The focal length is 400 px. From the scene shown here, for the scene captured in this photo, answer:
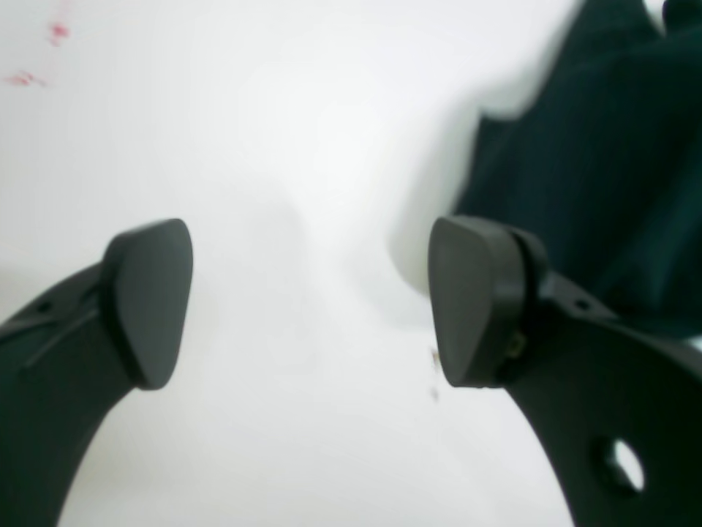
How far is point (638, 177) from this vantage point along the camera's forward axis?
0.567 ft

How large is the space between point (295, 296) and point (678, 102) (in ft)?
0.599

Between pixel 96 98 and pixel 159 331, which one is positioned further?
pixel 96 98

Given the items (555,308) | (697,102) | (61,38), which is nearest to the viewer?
(555,308)

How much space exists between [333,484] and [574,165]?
17.5 centimetres

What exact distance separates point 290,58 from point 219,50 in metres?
0.044

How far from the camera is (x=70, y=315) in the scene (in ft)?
0.218

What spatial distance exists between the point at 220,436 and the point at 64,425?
128 mm

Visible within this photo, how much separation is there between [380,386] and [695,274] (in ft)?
0.473

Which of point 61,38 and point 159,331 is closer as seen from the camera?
point 159,331

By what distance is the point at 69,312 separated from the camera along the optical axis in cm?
6.7

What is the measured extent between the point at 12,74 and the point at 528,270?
0.302 metres

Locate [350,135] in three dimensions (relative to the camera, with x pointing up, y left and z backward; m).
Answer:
(0.071, 0.001, -0.223)

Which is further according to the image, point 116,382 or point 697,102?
point 697,102

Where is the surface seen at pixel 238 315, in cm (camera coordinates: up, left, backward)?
(-2.6, 5.6, -19.5)

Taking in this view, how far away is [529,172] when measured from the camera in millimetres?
179

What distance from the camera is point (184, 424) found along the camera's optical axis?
0.181m

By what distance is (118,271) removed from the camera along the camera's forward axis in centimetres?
7.3

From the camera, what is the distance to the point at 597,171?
0.176 m

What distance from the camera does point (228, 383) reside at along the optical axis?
18.6cm

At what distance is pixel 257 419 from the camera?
182 mm

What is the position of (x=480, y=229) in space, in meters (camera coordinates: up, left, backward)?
(0.007, -0.026, -0.083)

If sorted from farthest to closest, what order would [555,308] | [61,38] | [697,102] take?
[61,38], [697,102], [555,308]
